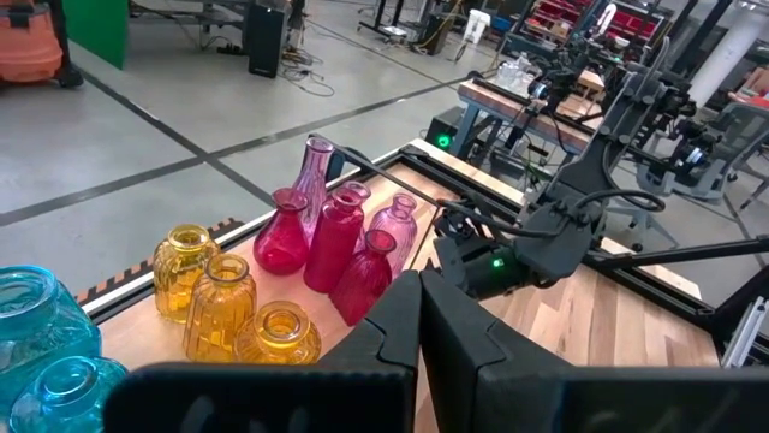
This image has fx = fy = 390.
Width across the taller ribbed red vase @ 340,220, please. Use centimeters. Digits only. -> 4.7
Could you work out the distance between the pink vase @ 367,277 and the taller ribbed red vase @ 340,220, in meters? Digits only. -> 0.071
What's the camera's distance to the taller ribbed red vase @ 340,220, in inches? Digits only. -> 16.9
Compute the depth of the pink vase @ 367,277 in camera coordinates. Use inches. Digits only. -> 17.3
